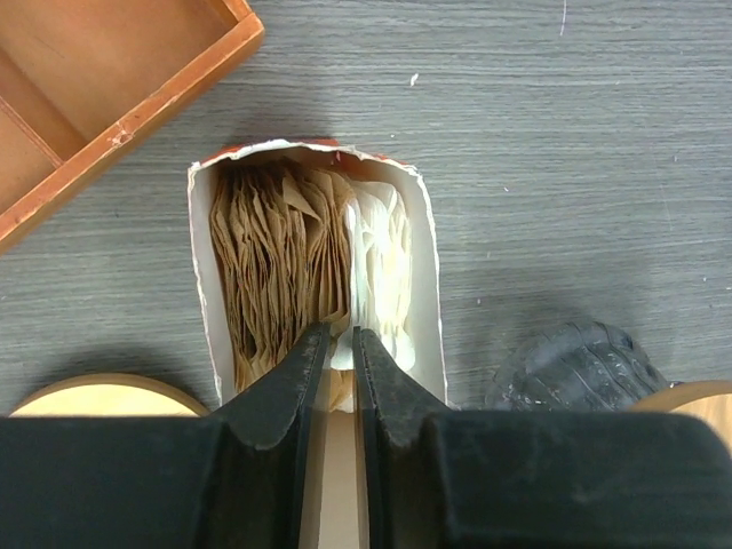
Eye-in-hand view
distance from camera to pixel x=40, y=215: 7.4 in
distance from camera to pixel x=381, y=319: 6.0 in
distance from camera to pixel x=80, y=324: 9.2 in
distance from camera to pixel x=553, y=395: 10.1 in
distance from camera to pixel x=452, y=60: 9.5 in
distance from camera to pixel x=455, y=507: 1.3 in
